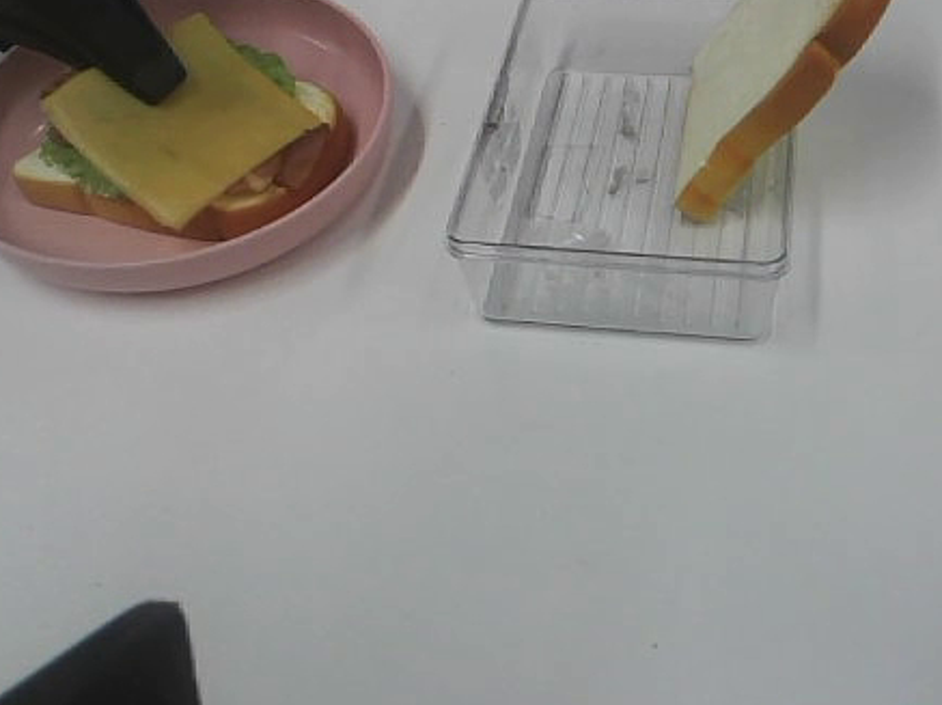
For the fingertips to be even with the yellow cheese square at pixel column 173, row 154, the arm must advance 0.37 meters.
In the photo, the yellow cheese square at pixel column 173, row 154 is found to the left of the gripper.
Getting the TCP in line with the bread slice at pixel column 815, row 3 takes 0.09 meters to the right and 0.06 meters up.
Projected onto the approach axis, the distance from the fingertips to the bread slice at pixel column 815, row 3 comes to 0.34 meters.
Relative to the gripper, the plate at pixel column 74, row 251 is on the left.
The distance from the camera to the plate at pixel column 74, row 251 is 0.48 meters.
